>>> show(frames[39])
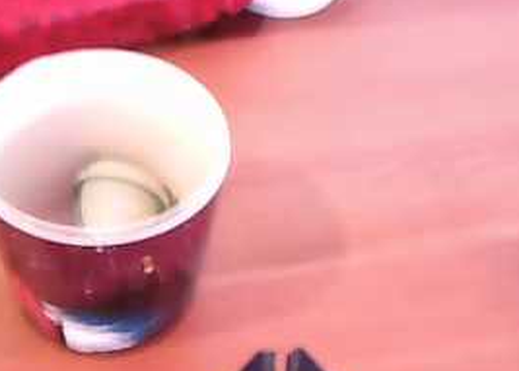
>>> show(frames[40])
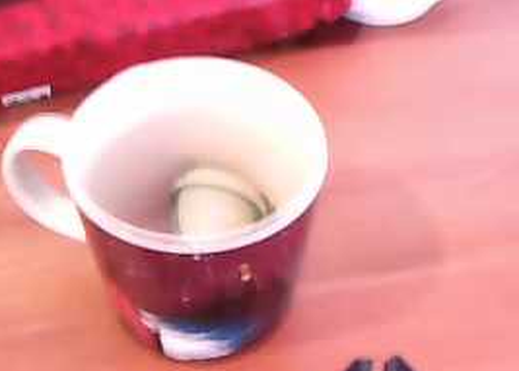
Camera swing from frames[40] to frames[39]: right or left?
right
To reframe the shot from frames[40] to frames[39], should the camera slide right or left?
right
